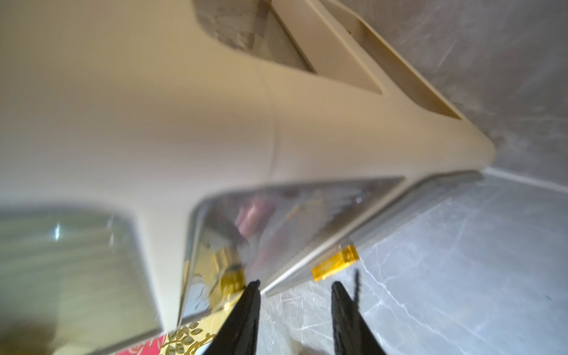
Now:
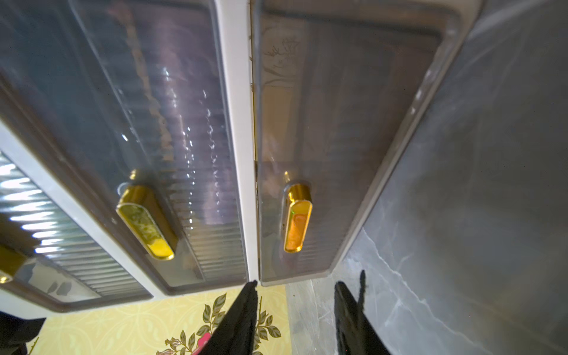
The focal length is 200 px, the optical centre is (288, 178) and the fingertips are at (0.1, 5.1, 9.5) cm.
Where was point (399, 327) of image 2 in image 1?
[378, 317]
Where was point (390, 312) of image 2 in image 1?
[370, 307]
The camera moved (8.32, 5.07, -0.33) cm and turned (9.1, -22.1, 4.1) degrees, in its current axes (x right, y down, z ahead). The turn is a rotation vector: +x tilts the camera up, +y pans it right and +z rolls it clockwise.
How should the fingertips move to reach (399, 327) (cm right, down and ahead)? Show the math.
Same point in image 1: (378, 317)
Lens distortion: small
Without the rotation = (378, 317) rotated by (-9.1, 22.1, -4.1) degrees = (549, 425)
Parallax in x = 549 - 399 = 150 px
Pixels from centre = 549 - 288 = 261 px
Depth = (focal length * move right - pixels from centre * move ahead) / parallax = (200 * 8.32 - 261 * (-0.33)) / 150 = (1664 - (-86.13)) / 150 = 1750.13 / 150 = 11.7 cm
Right of the camera ~ 6.5 cm
Down from the camera ~ 8.2 cm
From the fingertips = (right, down, depth) - fingertips = (6.5, 8.2, 11.7) - (0.1, 5.1, 9.5) = (6.4, 3.1, 2.2) cm
Between the fingers? no
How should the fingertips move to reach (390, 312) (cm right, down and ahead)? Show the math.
Same point in image 1: (370, 307)
Lens distortion: small
Without the rotation = (370, 307) rotated by (-9.1, 22.1, -4.1) degrees = (527, 402)
Parallax in x = 527 - 390 = 137 px
Pixels from centre = 527 - 288 = 239 px
Depth = (focal length * move right - pixels from centre * move ahead) / parallax = (200 * 8.32 - 239 * (-0.33)) / 137 = (1664 - (-78.87)) / 137 = 1742.87 / 137 = 12.7 cm
Right of the camera ~ 6.4 cm
Down from the camera ~ 8.0 cm
From the fingertips = (right, down, depth) - fingertips = (6.4, 8.0, 12.7) - (0.1, 5.1, 9.5) = (6.3, 2.9, 3.2) cm
Between the fingers? no
